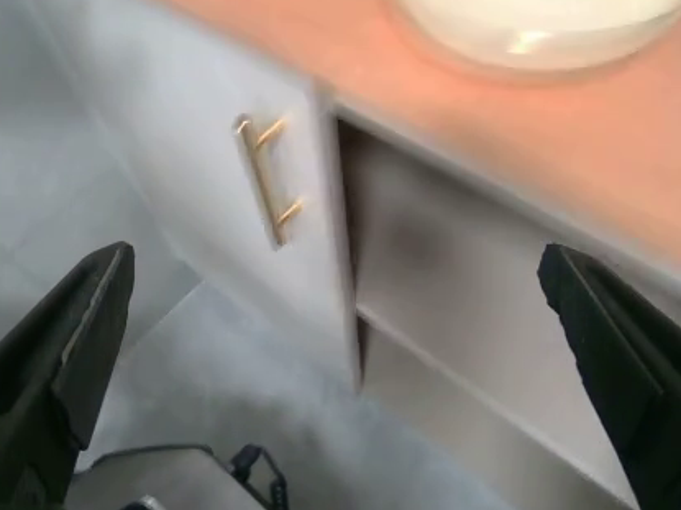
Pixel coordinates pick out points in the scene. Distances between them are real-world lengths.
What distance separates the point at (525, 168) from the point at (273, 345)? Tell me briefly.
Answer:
Somewhere around 808 mm.
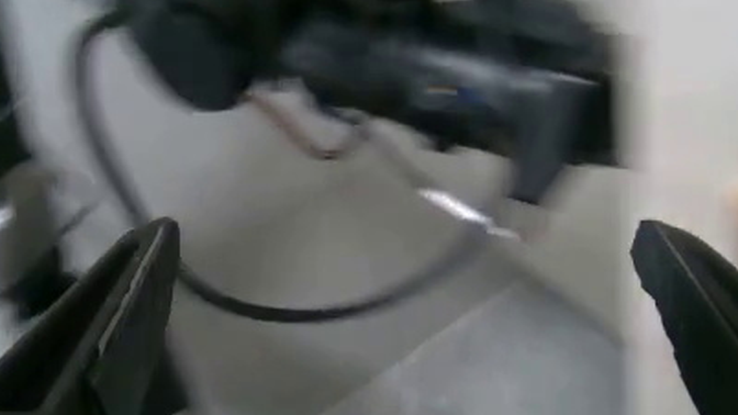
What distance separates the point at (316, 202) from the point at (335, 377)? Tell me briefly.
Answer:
Somewhere around 320 mm.
